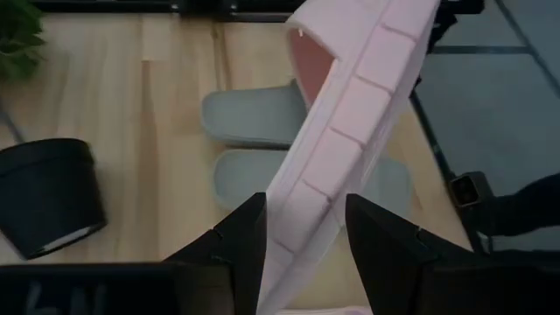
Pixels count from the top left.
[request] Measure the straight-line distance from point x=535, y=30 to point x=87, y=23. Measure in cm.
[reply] Approximately 293.6 cm.
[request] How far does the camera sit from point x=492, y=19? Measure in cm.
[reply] Somewhere near 213.5 cm.
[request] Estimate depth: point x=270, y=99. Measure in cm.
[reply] Approximately 39.4 cm.
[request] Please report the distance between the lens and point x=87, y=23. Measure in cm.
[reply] That's 49.9 cm.
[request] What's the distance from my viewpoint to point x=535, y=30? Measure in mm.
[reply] Point x=535, y=30 sits about 2158 mm away.
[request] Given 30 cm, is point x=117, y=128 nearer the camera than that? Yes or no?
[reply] no
